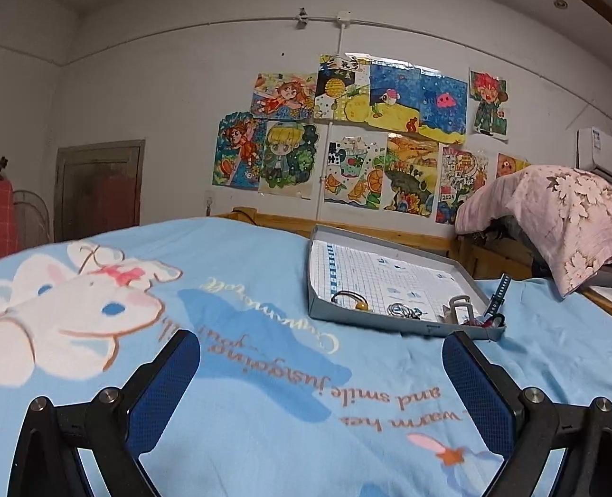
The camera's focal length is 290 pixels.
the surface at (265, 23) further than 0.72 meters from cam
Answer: yes
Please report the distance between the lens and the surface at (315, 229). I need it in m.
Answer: 0.596 meters
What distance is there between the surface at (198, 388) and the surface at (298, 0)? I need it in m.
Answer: 1.744 meters
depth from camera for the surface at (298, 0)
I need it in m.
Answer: 1.163 meters
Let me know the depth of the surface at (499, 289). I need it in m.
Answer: 0.416 meters
